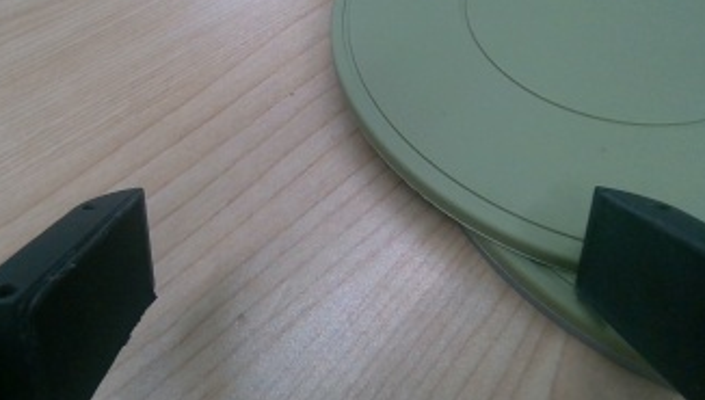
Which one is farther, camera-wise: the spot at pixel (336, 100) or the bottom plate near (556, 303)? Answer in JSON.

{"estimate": "spot at pixel (336, 100)"}

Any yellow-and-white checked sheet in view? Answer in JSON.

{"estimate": false}

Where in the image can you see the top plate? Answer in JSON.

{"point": [550, 61]}

